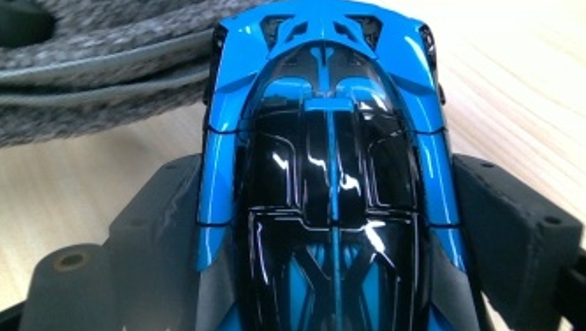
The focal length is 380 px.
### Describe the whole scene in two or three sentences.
A glossy blue and black toy car is held between two dark gripper fingers, seen from above. Beneath it is a light wood-grain surface. A speckled grey fabric item with a band along its edge lies at the upper left.

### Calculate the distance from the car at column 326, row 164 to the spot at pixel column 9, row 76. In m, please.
roughly 0.108 m

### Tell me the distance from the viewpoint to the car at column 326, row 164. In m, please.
roughly 0.078 m

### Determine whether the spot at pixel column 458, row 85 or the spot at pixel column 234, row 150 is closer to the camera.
the spot at pixel column 234, row 150

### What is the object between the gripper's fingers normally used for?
Play or display

